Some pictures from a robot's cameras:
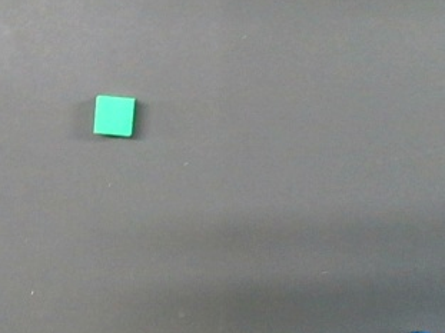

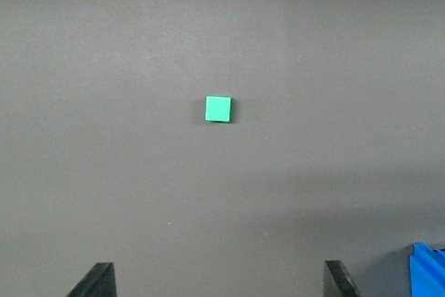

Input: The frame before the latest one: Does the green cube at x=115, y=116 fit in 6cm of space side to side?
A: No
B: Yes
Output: B
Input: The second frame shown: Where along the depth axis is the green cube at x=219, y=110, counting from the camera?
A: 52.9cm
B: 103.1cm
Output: A
